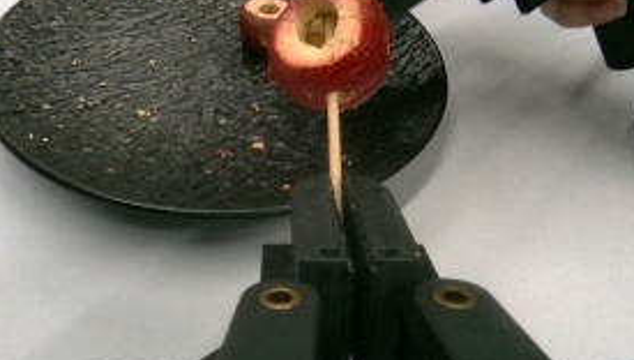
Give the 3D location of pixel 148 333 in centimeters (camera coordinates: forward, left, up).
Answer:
(15.4, 5.4, -4.9)

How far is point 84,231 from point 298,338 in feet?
0.464

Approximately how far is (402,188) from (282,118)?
6.0 centimetres

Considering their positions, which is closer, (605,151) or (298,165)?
(298,165)

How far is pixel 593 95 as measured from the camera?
0.282 meters

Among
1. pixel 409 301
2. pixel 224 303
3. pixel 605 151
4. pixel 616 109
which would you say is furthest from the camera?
pixel 616 109

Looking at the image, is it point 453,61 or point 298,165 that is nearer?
point 298,165

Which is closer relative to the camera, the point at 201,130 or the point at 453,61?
the point at 201,130

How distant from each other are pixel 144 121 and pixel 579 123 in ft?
0.702

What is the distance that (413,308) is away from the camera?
0.230 ft

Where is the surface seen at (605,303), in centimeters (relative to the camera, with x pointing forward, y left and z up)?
(18.7, -10.4, -4.5)

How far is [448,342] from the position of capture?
0.062 m

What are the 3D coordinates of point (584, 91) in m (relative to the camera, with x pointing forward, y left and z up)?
(0.284, -0.146, 0.049)

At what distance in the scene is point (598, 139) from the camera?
0.255 m

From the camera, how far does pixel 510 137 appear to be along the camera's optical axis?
0.248 m

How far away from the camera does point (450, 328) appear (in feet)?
0.211

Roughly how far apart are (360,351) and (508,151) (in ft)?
0.603

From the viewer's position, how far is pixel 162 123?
206 mm

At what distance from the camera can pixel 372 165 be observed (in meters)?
0.193

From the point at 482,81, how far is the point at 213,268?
0.605ft

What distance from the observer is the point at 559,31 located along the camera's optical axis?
0.329 metres

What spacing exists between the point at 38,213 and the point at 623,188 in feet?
0.813

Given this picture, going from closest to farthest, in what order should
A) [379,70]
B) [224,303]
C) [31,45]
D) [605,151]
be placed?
[379,70] → [224,303] → [31,45] → [605,151]
